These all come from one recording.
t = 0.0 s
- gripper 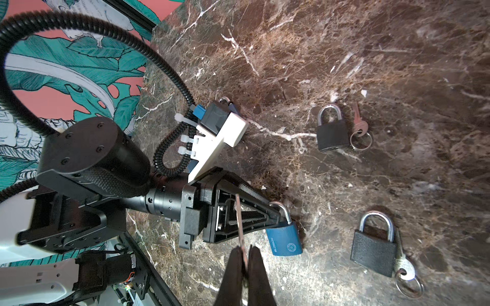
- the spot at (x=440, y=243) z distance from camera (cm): 14
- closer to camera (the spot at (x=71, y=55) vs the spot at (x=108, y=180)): spot at (x=108, y=180)
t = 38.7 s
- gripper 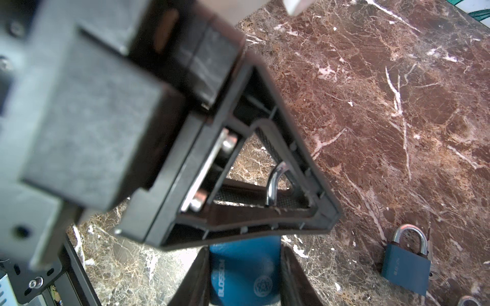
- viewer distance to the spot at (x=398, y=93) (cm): 27
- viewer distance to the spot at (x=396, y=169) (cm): 24
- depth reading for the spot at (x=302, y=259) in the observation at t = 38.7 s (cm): 23
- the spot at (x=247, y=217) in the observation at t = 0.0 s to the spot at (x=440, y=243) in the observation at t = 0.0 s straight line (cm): 17
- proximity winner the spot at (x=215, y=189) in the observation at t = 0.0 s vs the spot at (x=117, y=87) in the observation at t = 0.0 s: spot at (x=215, y=189) in the observation at t = 0.0 s
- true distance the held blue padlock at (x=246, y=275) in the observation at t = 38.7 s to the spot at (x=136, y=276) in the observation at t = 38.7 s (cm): 24
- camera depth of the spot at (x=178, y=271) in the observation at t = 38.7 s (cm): 23
